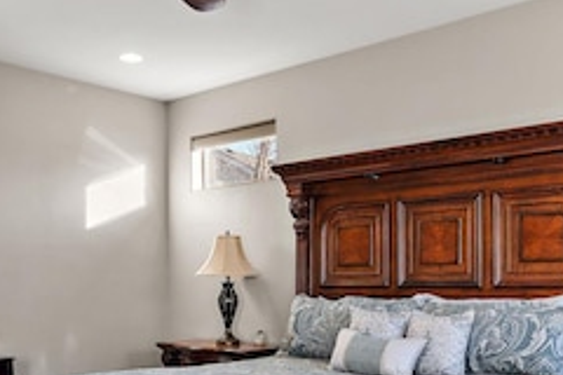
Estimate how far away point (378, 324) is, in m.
3.684
